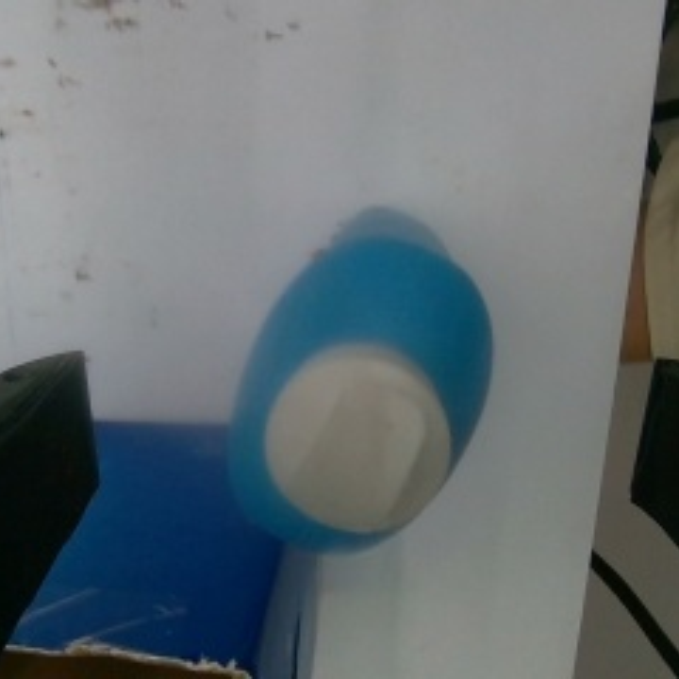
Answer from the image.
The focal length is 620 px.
Tell me how wide the white cap near 357,439 is. Report lengths in mm.
Answer: approximately 33 millimetres
Estimate depth: the white cap near 357,439. Report lengths in mm.
Answer: approximately 109 millimetres
